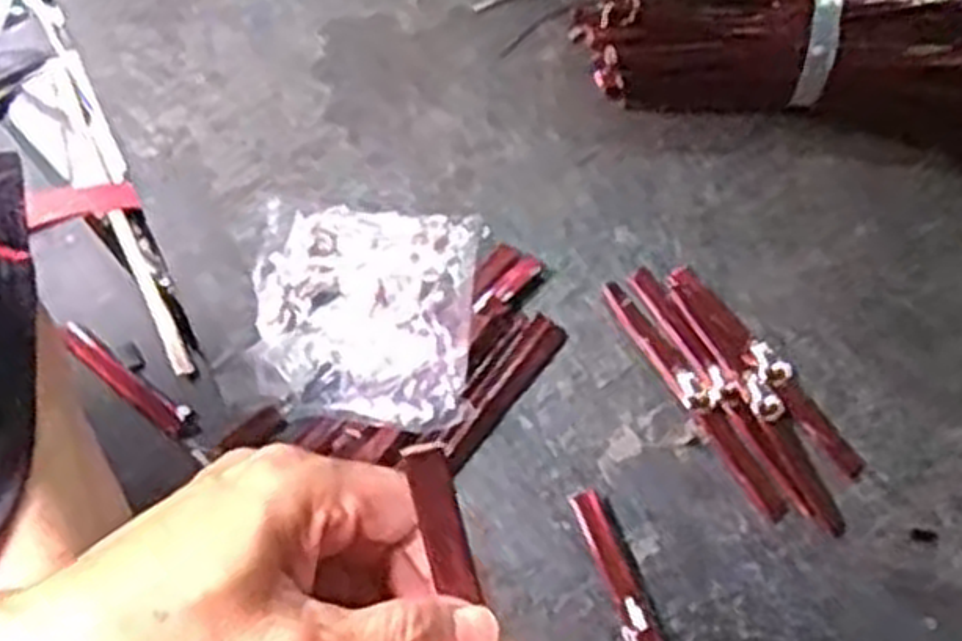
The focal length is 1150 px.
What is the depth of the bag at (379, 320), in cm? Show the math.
Edges: (255, 319), (473, 319)
True size ~ 11.4 cm
Size in the image = 473 - 255 = 218 px
Distance from the camera = focal length * true size / size in the image = 1150 * 11.4 / 218 = 60.1 cm
